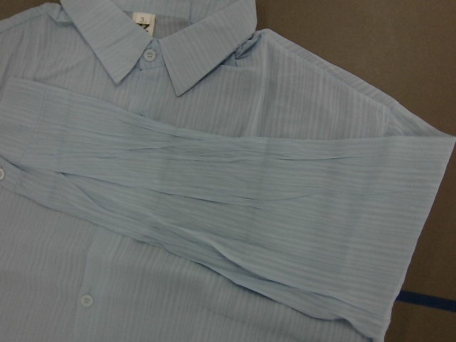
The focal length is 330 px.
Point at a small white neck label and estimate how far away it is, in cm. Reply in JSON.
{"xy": [141, 19], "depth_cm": 34.9}
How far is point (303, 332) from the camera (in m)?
0.293
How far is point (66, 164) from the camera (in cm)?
33.9
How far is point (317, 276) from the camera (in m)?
0.296
